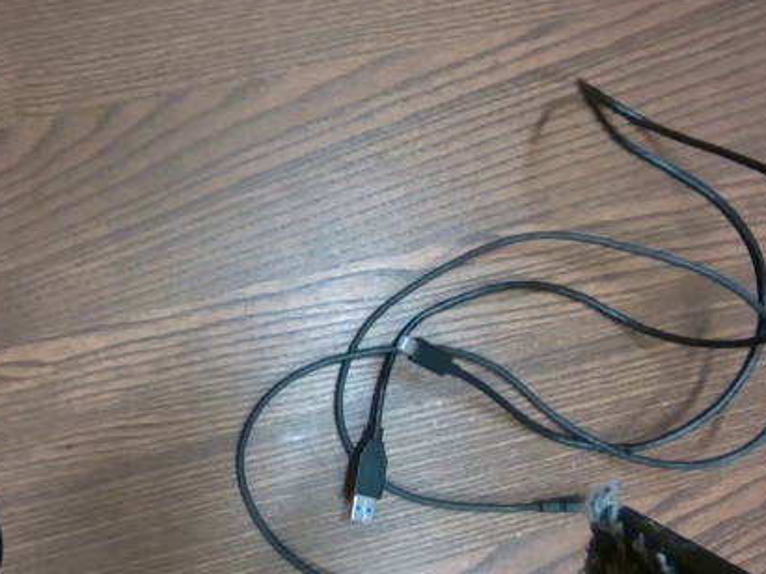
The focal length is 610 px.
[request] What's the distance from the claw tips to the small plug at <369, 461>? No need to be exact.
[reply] Close to 22 cm.
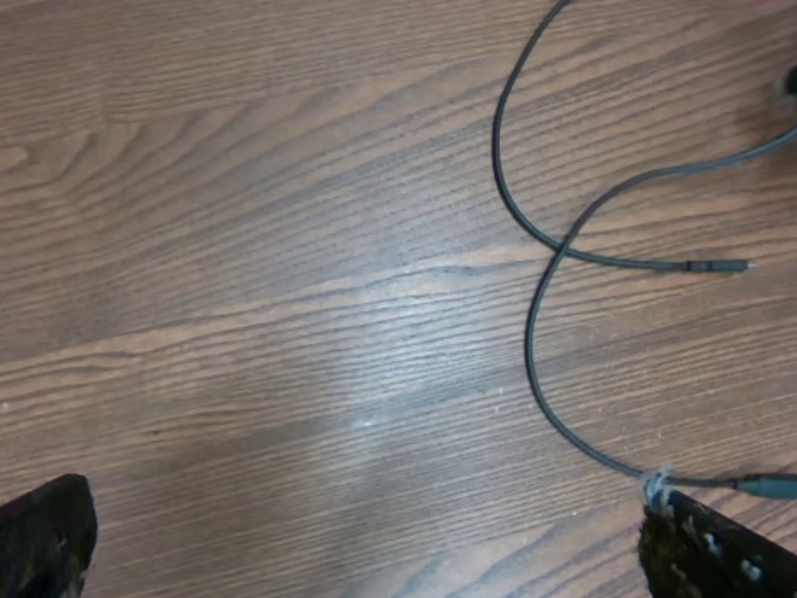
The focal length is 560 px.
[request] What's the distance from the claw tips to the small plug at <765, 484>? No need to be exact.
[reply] Close to 33 cm.
